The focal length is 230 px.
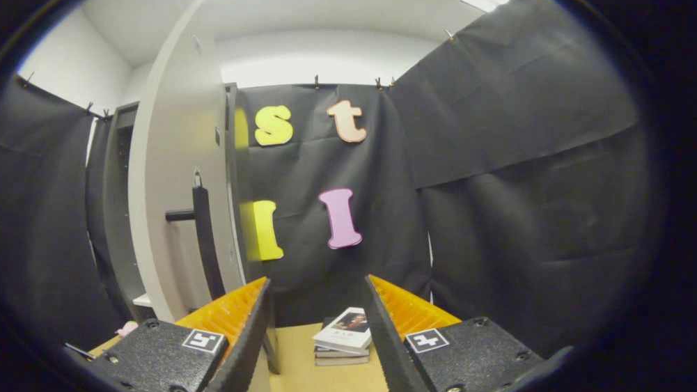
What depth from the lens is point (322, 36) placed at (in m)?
1.436

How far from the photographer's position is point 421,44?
64.81 inches

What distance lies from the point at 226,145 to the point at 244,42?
62.65 inches

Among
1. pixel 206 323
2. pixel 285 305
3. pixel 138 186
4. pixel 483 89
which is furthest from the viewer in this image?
pixel 285 305

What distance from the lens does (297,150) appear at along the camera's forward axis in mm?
1179

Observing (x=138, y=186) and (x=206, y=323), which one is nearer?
(x=206, y=323)

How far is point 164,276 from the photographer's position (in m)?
0.116

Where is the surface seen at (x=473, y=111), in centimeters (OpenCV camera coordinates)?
(56.9, -41.3, 82.9)

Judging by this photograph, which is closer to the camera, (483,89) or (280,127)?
(483,89)

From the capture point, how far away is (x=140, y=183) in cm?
10.8

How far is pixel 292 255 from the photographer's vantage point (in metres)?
1.040

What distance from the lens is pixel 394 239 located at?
1144 mm

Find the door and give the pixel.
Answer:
(171, 202)

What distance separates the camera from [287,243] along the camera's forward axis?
3.444 ft

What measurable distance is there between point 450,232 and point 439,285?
34.9 cm

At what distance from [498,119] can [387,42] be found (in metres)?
1.476

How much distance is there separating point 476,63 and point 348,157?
2.921ft

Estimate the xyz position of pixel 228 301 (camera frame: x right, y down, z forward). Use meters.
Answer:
(-0.066, 0.070, 0.102)
